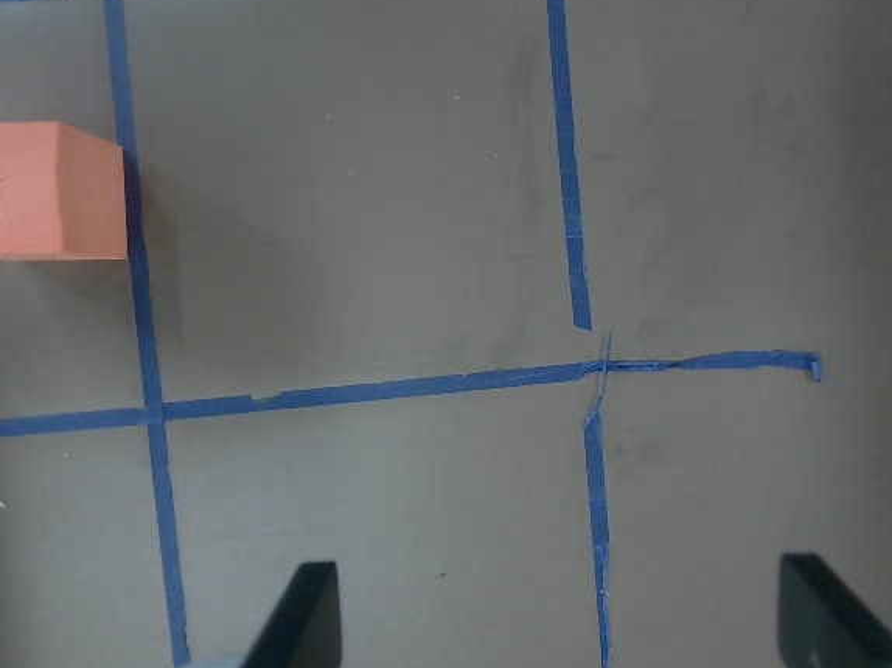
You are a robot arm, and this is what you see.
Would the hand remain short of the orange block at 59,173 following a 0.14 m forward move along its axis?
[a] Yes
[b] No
[a]

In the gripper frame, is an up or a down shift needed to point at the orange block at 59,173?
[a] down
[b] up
[b]

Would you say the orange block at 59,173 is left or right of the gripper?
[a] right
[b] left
[b]

